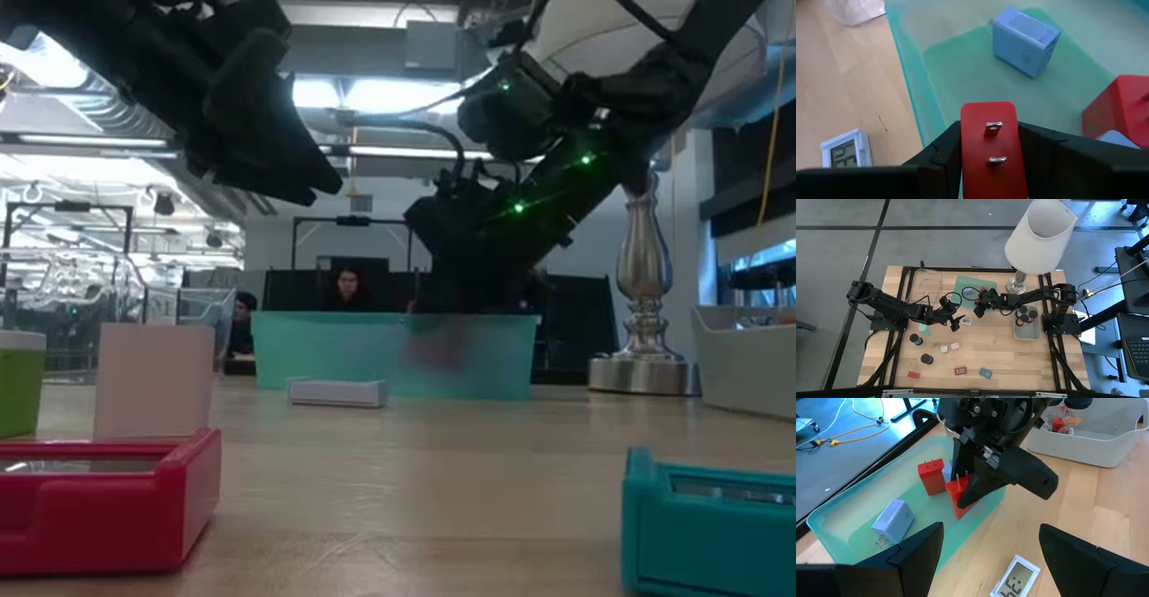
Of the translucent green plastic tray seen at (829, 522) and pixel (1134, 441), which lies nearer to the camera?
the translucent green plastic tray seen at (829, 522)
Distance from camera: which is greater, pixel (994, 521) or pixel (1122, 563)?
pixel (994, 521)
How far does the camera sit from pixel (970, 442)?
22.9 cm
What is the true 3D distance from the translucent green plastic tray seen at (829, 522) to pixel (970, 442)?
24.2 cm
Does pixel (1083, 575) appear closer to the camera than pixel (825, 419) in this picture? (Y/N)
Y
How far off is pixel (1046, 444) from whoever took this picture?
36.9 cm
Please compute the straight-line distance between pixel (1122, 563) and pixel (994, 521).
23.3 cm
